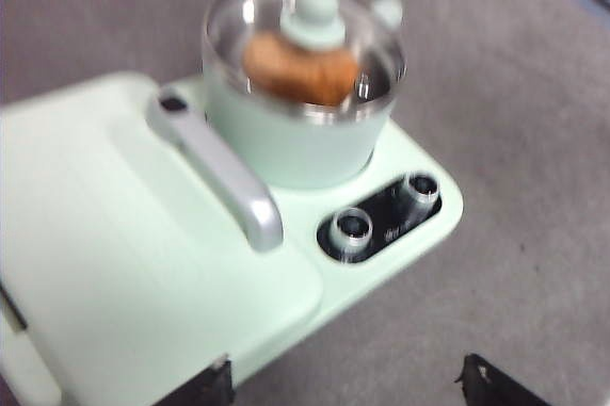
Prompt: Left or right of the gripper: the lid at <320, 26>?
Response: left

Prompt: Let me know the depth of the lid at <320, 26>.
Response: 14.0 inches

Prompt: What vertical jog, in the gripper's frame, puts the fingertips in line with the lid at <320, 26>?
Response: 4.1 inches up

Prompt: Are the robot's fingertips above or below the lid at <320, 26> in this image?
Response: below

